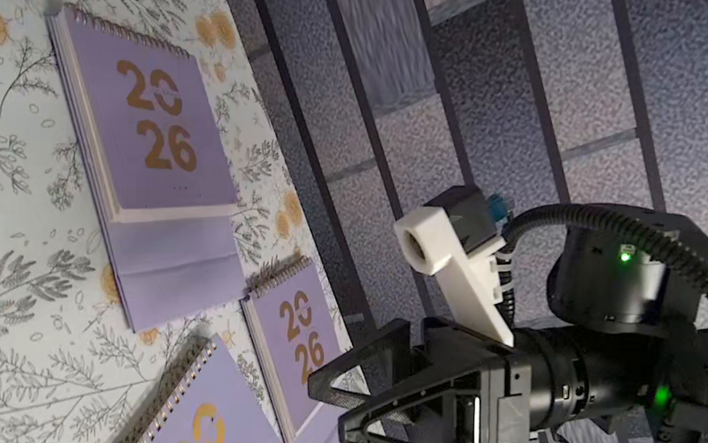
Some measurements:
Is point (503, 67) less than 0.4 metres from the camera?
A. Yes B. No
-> B
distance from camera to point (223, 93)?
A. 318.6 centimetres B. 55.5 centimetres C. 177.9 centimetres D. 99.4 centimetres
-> B
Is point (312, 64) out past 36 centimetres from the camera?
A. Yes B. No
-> A
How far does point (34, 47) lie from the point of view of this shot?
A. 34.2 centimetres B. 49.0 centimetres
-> A
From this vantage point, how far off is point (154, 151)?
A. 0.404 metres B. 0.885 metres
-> A
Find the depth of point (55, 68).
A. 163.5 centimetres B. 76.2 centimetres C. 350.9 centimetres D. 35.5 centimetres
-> D
